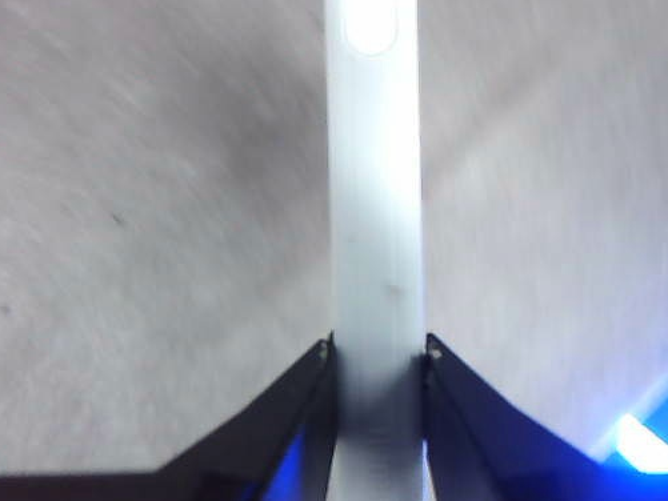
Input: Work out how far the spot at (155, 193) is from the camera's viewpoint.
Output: Approximately 32.1 centimetres.
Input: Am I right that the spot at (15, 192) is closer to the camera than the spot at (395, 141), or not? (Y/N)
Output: N
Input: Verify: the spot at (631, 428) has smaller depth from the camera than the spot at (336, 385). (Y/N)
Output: N
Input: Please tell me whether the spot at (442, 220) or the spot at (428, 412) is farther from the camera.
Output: The spot at (442, 220) is further away.
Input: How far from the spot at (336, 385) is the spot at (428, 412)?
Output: My estimate is 1.8 centimetres.
